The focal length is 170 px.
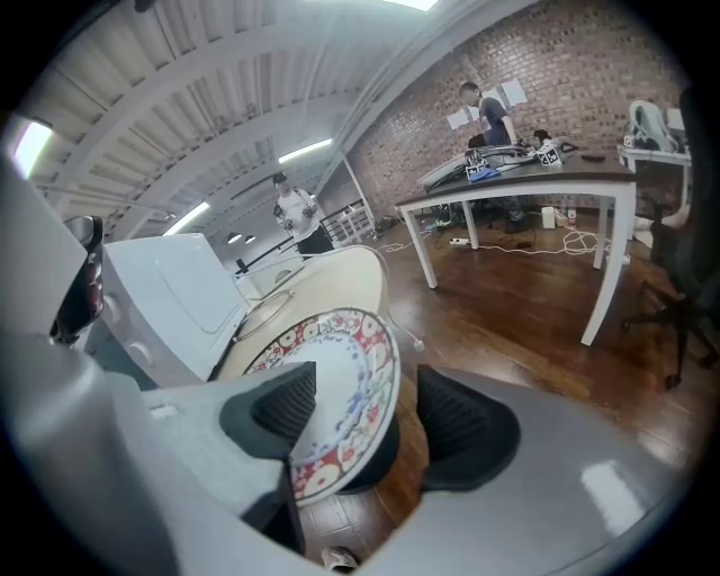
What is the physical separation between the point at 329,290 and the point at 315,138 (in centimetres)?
481.8

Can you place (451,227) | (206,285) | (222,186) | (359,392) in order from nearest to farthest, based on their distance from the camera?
(359,392) < (206,285) < (451,227) < (222,186)

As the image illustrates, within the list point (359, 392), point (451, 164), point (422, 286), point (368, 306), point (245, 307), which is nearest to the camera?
point (359, 392)

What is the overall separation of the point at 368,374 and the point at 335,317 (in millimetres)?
81

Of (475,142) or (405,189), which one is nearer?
(475,142)

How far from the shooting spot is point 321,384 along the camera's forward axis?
0.13 m

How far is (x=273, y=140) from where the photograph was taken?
8.467 ft

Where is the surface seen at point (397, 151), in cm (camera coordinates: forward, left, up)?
(280.9, -63.4, 257.8)

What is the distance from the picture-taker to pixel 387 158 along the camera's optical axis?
3129 mm

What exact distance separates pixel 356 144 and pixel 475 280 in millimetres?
4308

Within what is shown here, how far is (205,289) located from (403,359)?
95.2cm

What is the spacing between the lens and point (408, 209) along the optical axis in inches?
40.55

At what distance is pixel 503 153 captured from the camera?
0.62 m

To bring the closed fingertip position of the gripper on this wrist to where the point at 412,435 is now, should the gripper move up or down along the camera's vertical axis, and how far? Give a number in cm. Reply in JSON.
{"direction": "down", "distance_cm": 58.3}

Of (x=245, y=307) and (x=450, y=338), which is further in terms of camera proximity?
(x=450, y=338)

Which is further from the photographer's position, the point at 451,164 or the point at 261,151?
the point at 261,151

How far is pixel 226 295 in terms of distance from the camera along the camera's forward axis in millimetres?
326

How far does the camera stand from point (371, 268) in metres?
0.30

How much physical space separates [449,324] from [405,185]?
3248 millimetres

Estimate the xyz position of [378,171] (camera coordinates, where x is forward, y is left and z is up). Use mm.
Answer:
(3602, -318, 2646)

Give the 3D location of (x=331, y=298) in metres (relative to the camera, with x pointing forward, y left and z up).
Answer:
(0.268, 0.054, -0.024)

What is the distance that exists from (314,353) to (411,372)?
0.83 m

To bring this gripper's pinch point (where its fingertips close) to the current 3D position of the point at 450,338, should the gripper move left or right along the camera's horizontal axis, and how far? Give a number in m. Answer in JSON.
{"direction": "right", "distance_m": 0.496}

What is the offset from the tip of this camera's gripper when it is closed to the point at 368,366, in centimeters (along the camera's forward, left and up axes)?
(1.3, -1.0, -0.8)

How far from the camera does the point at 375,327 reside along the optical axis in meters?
0.14

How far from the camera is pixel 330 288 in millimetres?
306

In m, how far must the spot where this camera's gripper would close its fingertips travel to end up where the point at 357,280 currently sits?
0.18
